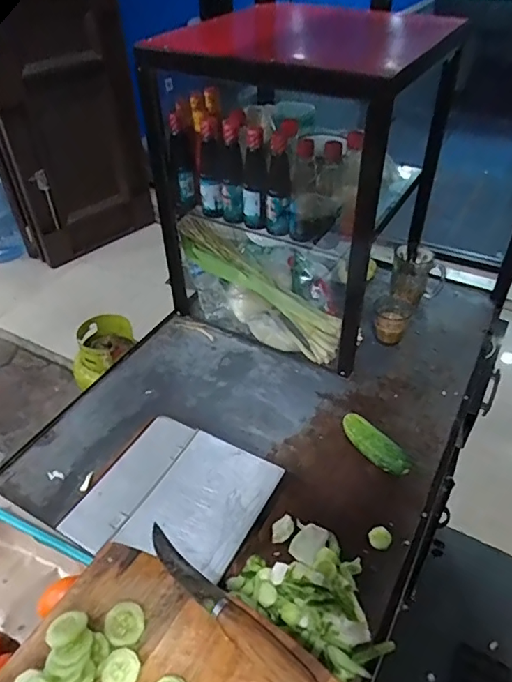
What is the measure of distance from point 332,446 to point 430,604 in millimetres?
876

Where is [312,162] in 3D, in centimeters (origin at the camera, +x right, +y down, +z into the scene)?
(7.8, -24.8, 70.0)

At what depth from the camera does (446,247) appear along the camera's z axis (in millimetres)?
2529

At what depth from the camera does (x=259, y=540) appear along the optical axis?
70.2 centimetres

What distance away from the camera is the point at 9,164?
236.8cm

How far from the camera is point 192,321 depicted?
1038 millimetres

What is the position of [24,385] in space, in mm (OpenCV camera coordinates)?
(-984, 188, 2167)

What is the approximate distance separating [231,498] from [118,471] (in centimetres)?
17.8

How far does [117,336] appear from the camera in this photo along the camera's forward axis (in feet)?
5.88

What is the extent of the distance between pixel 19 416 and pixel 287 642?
1.89 metres

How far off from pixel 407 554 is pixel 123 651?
38.8 centimetres

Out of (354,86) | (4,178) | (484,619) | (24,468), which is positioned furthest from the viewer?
(4,178)

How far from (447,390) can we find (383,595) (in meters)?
0.38

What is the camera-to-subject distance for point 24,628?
59.9cm

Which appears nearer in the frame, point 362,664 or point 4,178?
point 362,664

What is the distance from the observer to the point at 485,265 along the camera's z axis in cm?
247.2

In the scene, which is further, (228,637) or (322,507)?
(322,507)

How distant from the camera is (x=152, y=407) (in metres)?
0.87

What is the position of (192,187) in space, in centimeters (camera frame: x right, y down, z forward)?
(-10.6, -25.5, 84.1)

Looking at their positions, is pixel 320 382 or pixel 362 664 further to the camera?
pixel 320 382

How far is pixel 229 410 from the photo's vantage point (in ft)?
2.86

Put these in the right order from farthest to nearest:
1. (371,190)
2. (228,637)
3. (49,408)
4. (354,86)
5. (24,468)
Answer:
(49,408) → (24,468) → (371,190) → (354,86) → (228,637)

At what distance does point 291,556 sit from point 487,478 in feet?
4.14
